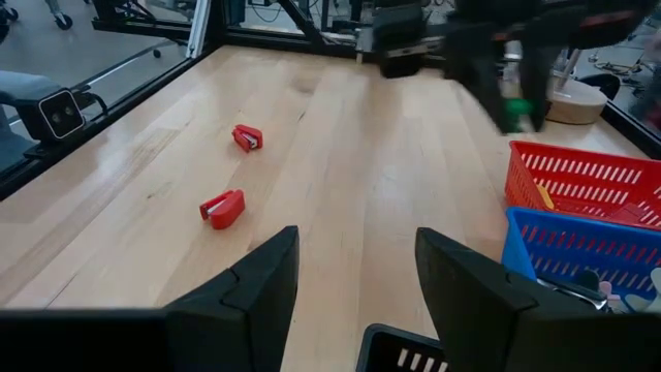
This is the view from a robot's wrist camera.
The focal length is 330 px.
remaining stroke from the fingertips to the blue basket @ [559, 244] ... 129 mm
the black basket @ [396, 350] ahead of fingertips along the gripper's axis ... 34 mm
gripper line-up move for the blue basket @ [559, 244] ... 169 mm right; 78 mm down
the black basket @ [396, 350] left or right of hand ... Right
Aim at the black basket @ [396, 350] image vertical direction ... Down
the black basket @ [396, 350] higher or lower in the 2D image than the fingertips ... Lower
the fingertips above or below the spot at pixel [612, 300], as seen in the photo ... Above
